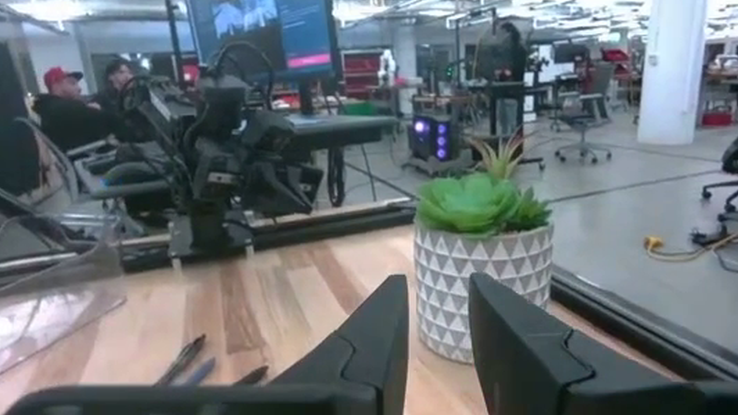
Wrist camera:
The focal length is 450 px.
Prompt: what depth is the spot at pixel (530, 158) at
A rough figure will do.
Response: The camera is 5.3 meters from the spot at pixel (530, 158).

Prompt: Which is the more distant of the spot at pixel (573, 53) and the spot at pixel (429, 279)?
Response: The more distant is the spot at pixel (573, 53).

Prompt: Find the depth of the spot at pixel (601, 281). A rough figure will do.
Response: It's 2.5 meters away.

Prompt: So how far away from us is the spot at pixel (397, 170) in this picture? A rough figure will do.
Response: Somewhere near 5.5 meters.

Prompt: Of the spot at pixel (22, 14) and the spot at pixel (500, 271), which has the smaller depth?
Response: The spot at pixel (500, 271) is in front.

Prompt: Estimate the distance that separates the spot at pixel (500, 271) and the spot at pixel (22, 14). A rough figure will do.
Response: Close to 5.7 meters.

